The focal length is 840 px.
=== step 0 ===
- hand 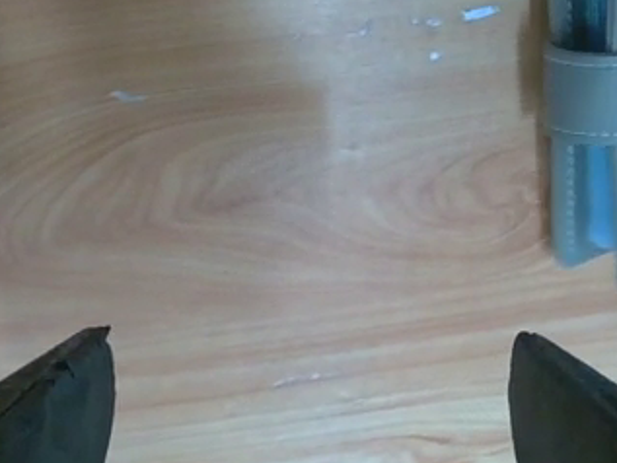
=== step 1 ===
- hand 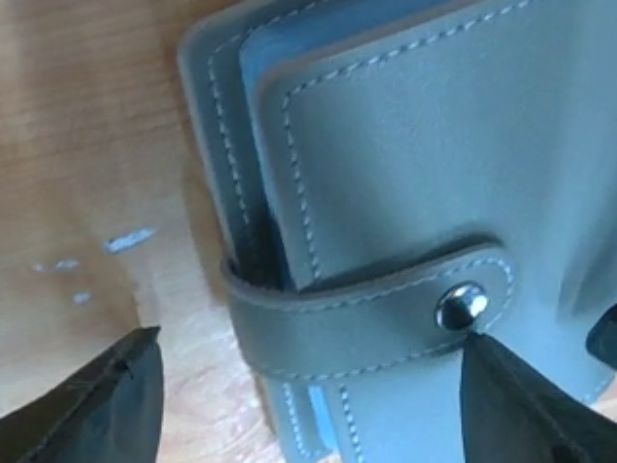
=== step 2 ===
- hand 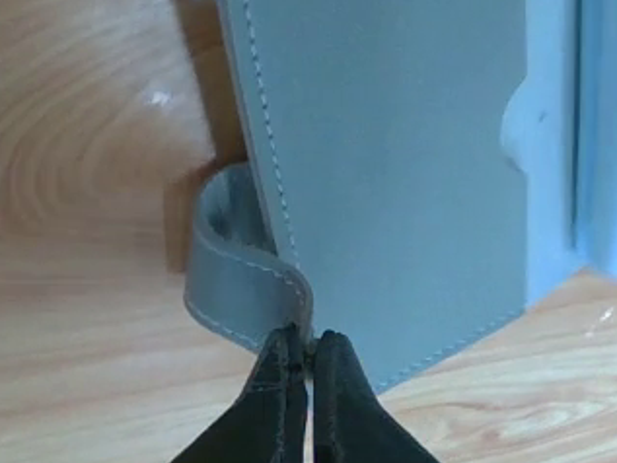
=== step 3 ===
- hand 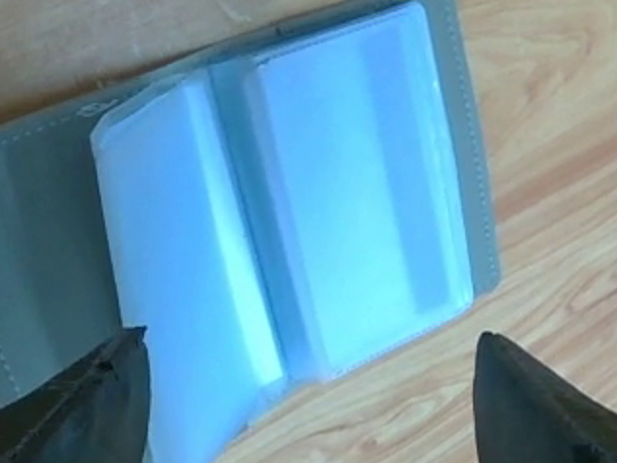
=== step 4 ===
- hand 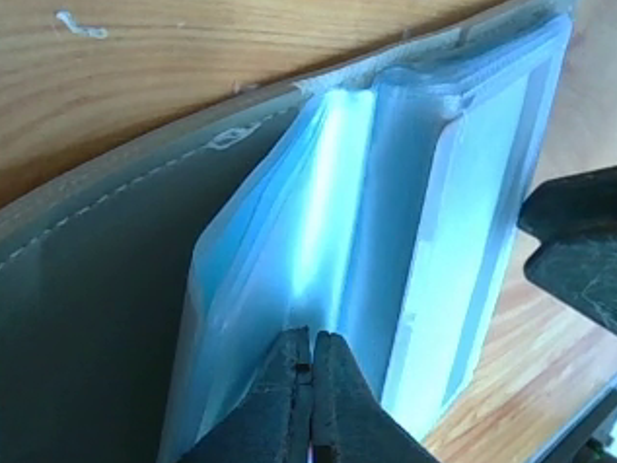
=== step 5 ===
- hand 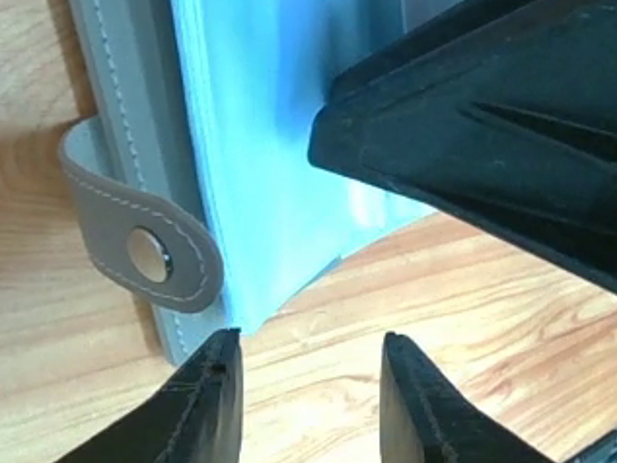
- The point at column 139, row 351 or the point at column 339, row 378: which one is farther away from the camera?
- The point at column 339, row 378 sits farther back.
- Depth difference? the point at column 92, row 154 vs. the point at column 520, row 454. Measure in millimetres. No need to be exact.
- Looks like 74 millimetres.
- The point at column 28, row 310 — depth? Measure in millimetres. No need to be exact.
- The depth is 168 millimetres.
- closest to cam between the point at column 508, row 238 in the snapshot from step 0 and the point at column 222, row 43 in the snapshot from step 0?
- the point at column 222, row 43 in the snapshot from step 0
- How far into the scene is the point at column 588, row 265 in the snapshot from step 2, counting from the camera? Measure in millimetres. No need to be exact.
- Approximately 196 millimetres.
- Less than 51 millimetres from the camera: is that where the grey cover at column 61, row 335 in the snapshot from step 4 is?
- no
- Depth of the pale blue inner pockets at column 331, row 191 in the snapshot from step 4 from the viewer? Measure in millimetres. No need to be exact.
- Approximately 134 millimetres.
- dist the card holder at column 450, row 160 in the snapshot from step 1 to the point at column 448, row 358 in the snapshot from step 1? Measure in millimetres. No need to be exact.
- 42 millimetres or so.
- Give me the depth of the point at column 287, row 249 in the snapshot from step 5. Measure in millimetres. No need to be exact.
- 195 millimetres or so.
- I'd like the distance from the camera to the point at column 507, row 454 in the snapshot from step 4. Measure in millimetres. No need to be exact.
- Approximately 372 millimetres.
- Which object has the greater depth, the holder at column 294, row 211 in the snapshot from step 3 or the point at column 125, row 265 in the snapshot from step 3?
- The holder at column 294, row 211 in the snapshot from step 3 is the more distant one.
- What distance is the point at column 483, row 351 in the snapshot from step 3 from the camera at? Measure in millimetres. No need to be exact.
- Maybe 139 millimetres.
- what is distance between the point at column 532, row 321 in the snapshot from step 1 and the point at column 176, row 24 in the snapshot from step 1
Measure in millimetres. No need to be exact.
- It comes to 83 millimetres.
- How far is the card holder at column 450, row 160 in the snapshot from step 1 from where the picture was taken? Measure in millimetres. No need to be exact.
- The camera is 127 millimetres from the card holder at column 450, row 160 in the snapshot from step 1.
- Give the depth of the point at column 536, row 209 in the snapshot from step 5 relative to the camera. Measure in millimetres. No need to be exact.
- Its depth is about 178 millimetres.
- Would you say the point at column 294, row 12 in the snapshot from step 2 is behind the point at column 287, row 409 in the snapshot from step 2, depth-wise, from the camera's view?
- yes
